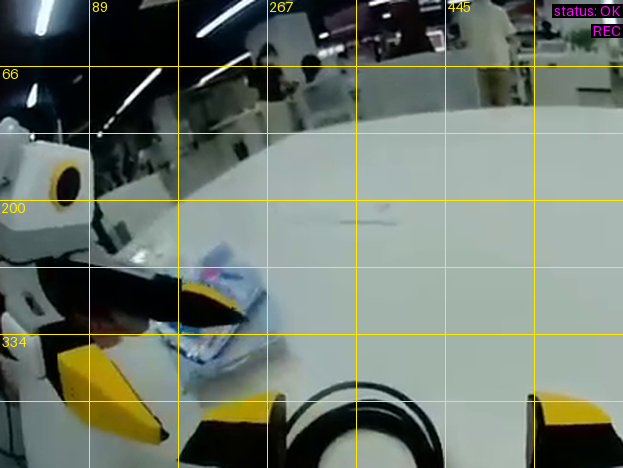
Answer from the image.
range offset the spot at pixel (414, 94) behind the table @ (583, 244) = 83.7 cm
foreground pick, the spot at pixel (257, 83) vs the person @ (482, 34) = the person @ (482, 34)
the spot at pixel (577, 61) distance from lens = 180.2 cm
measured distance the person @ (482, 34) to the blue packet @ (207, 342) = 268.5 cm
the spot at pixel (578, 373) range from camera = 14.0 cm
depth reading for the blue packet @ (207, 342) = 28.7 cm
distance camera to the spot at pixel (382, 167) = 56.5 cm
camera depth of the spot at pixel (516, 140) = 48.7 cm
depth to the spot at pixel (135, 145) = 478.0 cm
